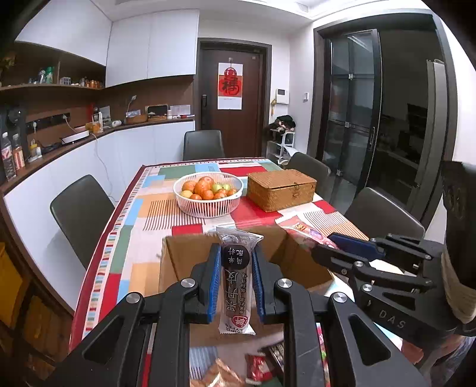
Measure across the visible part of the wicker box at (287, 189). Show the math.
Real span ≈ 28.5 cm
Endpoints: (246, 193), (316, 187)
Span in pixels = √((316 - 246)² + (193 - 187)²) = 70 px
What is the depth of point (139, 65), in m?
1.282
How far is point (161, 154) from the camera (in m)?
1.838
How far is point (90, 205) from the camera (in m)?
0.680
